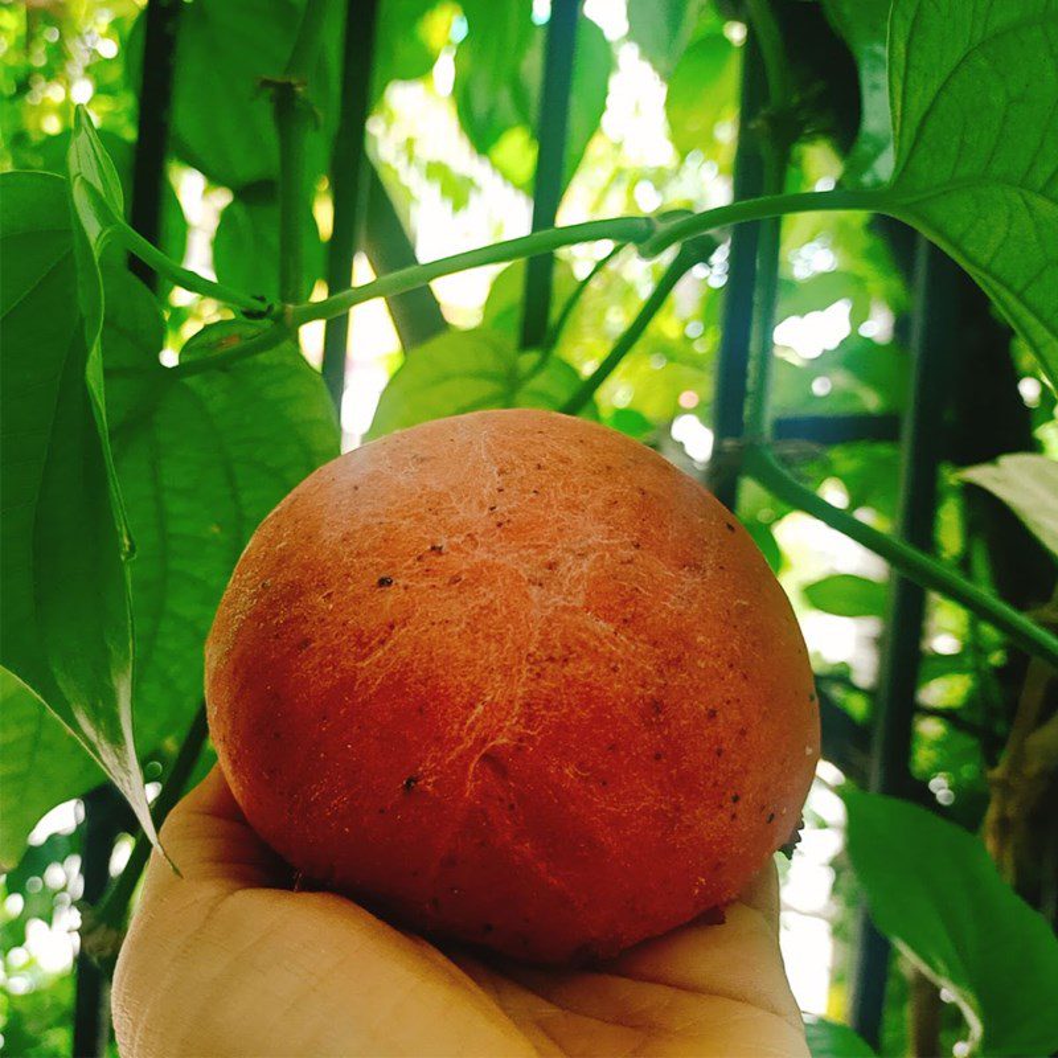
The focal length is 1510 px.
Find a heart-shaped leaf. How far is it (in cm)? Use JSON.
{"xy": [199, 482], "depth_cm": 27.7}
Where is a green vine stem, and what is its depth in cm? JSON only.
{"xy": [511, 251], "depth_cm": 23.8}
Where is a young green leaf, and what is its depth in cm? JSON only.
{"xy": [468, 381], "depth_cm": 32.5}
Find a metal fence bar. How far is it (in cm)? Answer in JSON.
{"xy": [910, 594], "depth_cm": 36.5}
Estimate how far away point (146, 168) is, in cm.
32.6
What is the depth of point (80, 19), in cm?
46.3
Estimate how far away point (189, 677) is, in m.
0.283
